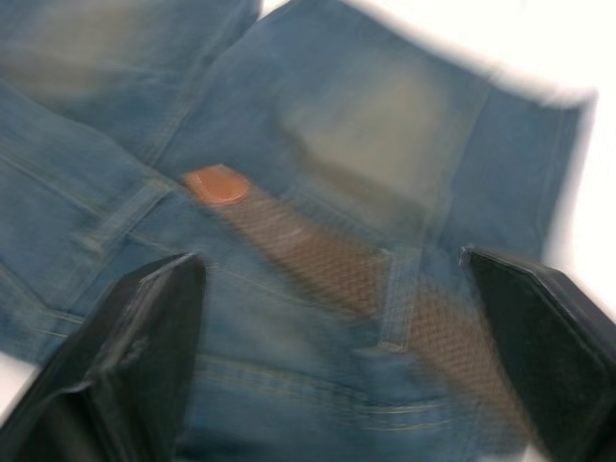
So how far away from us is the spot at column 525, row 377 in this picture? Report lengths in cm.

~7.7 centimetres

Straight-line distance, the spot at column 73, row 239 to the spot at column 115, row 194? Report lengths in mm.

~35 millimetres

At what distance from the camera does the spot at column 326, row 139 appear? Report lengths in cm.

~26.1 centimetres

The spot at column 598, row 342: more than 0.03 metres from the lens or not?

yes

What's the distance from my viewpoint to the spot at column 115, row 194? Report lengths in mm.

~231 millimetres

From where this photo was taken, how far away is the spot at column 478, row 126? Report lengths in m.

~0.265 metres

